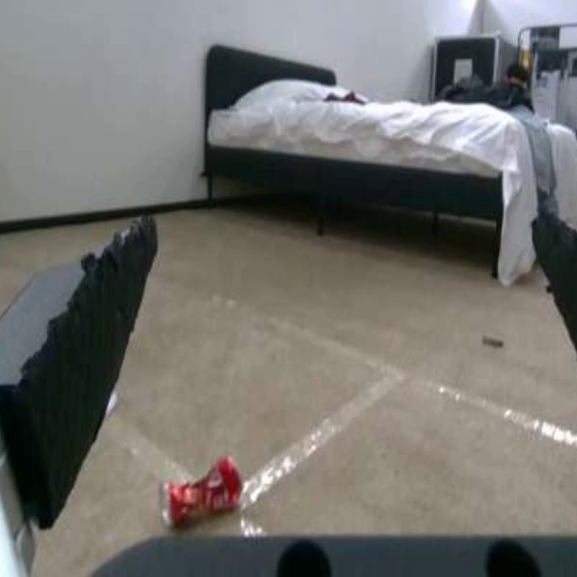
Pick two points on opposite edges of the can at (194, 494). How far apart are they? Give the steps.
True size: about 12.0 cm
Opposite edges: (164, 505), (242, 479)
Apparent size = sqrt((242 - 164)^2 + (505 - 479)^2) = 82 px
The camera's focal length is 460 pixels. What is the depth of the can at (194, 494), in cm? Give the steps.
Depth = focal length * true size / apparent size = 460 * 12.0 / 82 = 67.3 cm
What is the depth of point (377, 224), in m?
2.938
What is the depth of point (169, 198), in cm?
295.1
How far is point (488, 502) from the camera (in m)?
0.778
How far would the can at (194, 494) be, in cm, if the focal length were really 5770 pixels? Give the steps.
Depth = focal length * true size / apparent size = 5770 * 12.0 / 82 = 844.4 cm
